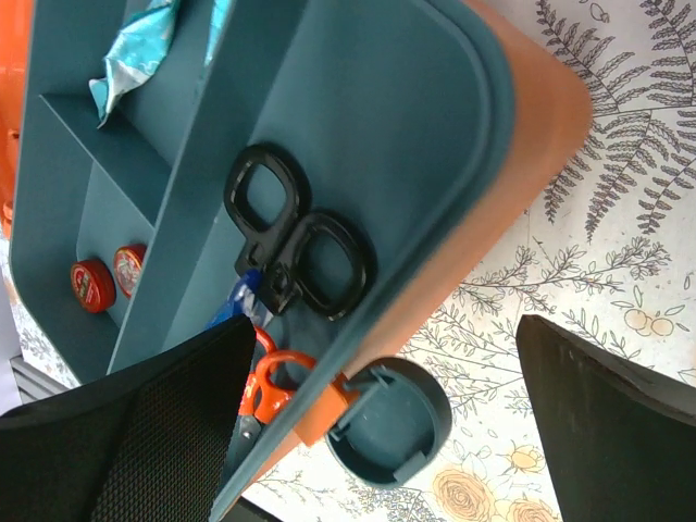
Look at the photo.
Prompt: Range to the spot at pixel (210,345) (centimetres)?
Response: 11.7

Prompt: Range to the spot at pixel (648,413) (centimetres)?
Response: 7.1

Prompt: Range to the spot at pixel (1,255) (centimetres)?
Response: 61.5

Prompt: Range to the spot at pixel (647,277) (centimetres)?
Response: 18.7

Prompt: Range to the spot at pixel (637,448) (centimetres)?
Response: 7.5

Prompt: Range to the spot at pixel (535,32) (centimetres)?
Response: 19.0

